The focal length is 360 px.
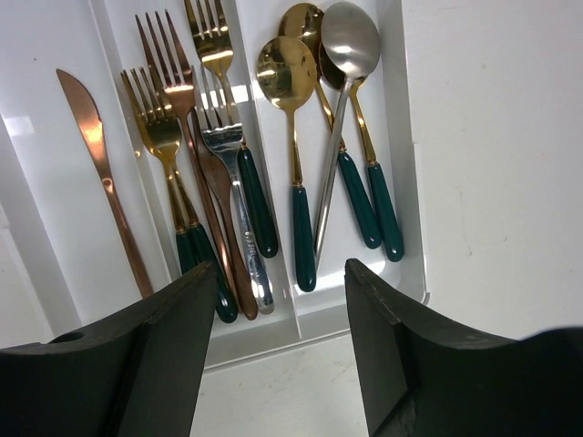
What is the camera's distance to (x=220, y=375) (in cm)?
30.8

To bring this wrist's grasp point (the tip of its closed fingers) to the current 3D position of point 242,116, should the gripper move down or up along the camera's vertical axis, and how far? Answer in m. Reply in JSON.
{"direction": "up", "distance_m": 0.092}

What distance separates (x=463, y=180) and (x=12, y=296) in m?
0.362

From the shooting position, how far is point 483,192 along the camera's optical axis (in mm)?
312

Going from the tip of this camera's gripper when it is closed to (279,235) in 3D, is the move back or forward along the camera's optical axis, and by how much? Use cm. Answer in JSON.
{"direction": "forward", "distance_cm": 12.5}

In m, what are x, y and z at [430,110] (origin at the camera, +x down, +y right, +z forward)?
(-0.087, 0.108, 0.283)

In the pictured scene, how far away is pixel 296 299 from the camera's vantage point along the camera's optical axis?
0.298 meters

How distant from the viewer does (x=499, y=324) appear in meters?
0.355

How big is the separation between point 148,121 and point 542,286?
385mm

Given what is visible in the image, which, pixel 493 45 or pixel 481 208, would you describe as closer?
pixel 493 45

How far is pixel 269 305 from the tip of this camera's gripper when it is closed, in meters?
0.148

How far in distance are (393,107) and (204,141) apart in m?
0.137

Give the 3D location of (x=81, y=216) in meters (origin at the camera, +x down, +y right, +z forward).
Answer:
(-0.003, -0.147, 0.248)

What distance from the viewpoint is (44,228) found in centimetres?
24.6

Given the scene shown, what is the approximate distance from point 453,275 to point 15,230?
0.340 m

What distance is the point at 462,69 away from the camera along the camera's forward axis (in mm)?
280

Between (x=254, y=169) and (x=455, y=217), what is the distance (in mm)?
181

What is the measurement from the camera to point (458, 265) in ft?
1.072

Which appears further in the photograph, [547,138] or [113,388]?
[547,138]

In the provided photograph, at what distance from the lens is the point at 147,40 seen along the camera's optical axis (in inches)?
8.81

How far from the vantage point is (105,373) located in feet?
0.203

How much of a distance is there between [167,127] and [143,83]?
30 millimetres

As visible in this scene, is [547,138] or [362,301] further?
[547,138]

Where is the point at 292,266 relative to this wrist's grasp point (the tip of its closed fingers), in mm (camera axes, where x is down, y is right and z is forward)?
(16, 5, 137)

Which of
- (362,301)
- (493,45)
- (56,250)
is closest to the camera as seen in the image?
(362,301)

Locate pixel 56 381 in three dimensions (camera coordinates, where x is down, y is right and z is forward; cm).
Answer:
(2.3, -3.4, 5.1)

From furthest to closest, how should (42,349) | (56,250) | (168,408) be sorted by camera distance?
(56,250) → (168,408) → (42,349)
